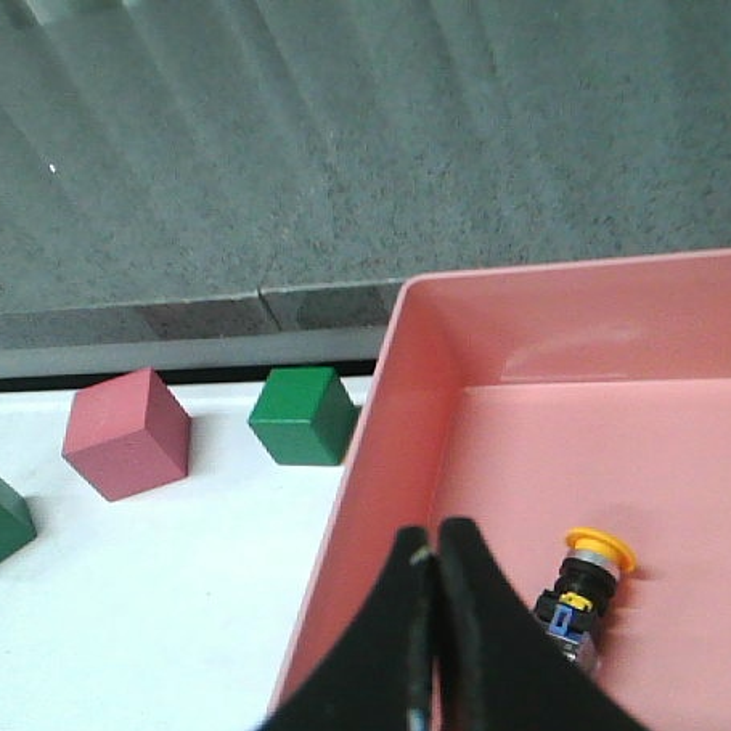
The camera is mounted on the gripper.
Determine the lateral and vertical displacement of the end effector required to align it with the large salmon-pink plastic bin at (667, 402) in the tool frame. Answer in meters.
The gripper should go 0.141 m to the right and 0.123 m down.
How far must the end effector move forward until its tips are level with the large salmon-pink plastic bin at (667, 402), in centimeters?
Still 35.8 cm.
